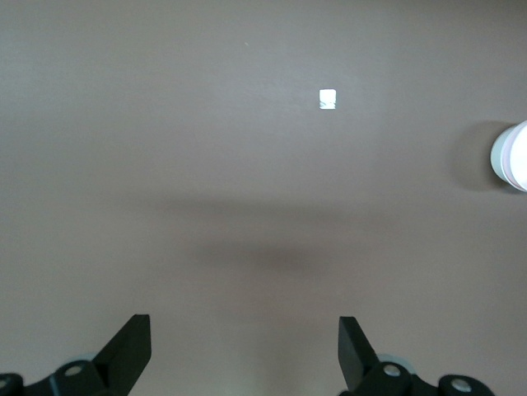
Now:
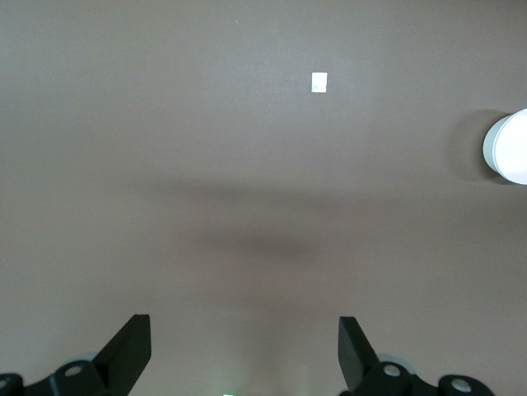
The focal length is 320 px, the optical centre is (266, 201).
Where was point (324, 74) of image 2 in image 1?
[332, 91]
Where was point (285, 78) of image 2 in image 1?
[294, 96]
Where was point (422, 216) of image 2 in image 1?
[432, 227]
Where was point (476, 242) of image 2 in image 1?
[488, 252]
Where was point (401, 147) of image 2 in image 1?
[409, 159]
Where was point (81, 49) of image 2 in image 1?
[97, 73]
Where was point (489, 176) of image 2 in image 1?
[498, 186]
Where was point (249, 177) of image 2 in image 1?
[261, 193]
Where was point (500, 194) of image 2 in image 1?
[509, 203]
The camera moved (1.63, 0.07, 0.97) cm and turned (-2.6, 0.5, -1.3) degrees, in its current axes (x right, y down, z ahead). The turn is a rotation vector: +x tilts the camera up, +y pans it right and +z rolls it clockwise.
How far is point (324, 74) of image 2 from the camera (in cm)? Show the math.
Same point in image 1: (332, 91)
Lens distortion: small
Without the rotation = (332, 91) rotated by (2.6, -0.5, 1.3) degrees = (333, 76)
Parallax in x = 333 - 324 = 9 px, too small to triangulate
Depth ≈ 51.8 cm
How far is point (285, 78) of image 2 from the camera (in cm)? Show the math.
Same point in image 1: (294, 96)
Lens distortion: small
Without the rotation = (294, 96) rotated by (2.6, -0.5, 1.3) degrees = (294, 80)
Parallax in x = 294 - 285 = 9 px, too small to triangulate
Depth ≈ 52.1 cm
